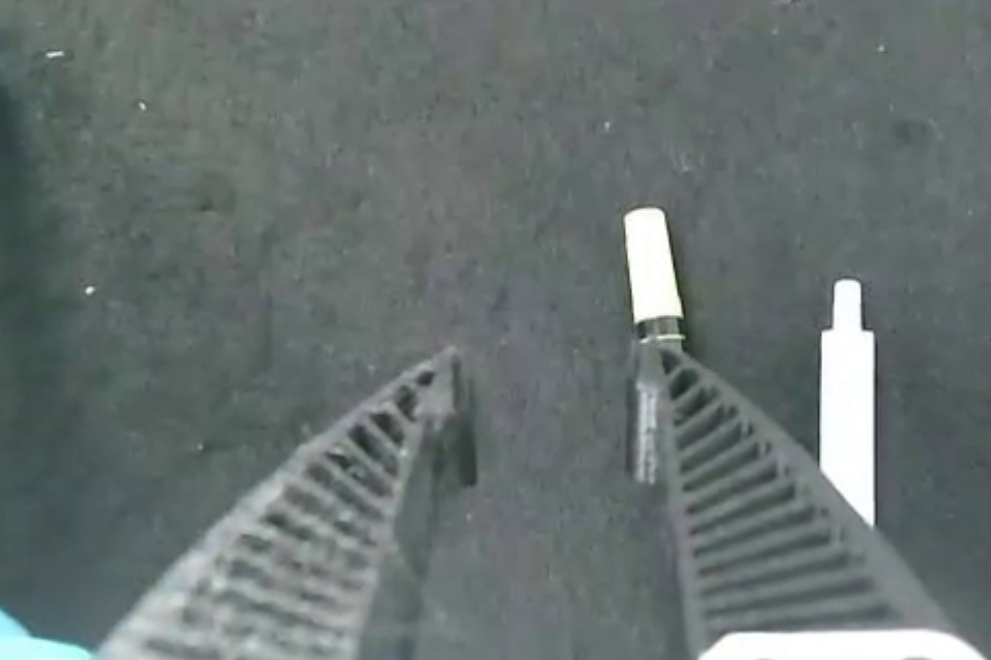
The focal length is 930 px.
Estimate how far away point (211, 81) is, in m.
0.228
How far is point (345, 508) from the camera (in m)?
0.099
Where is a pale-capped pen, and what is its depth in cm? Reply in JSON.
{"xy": [647, 273], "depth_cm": 20.6}
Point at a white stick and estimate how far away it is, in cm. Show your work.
Position in the image: (849, 397)
Opposite edges: (820, 402), (872, 402)
Apparent size = 872 - 820 = 52 px
Actual size: about 1.0 cm
Depth = focal length * actual size / apparent size = 930 * 1.0 / 52 = 17.9 cm
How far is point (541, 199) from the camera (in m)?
0.218
